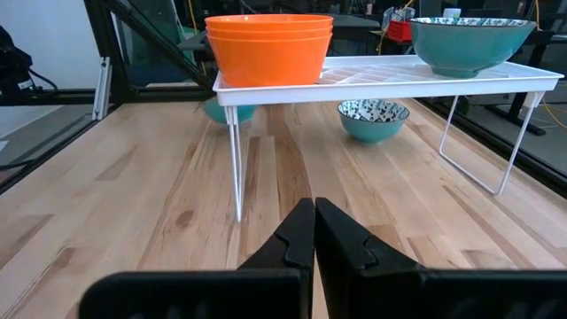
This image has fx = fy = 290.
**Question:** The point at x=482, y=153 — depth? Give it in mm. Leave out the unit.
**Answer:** 472

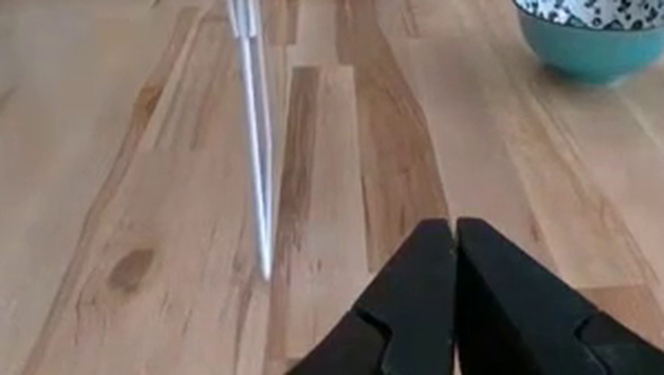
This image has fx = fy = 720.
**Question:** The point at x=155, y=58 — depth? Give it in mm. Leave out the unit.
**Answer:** 554

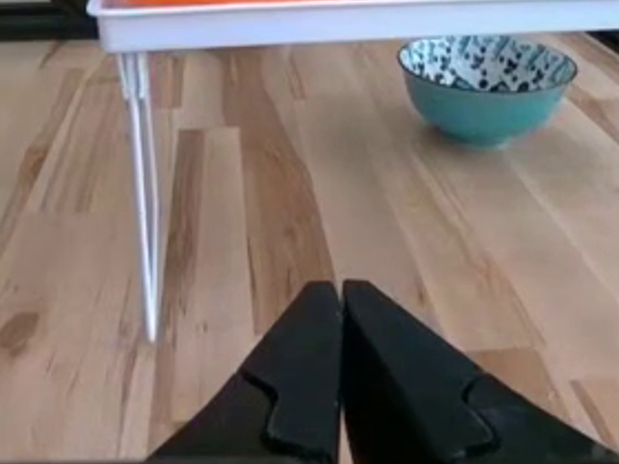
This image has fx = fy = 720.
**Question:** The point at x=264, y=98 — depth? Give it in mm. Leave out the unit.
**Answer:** 572

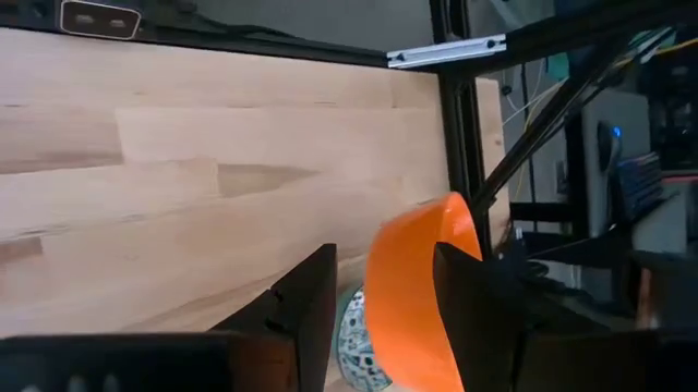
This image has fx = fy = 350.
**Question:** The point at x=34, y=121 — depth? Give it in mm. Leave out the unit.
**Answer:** 239

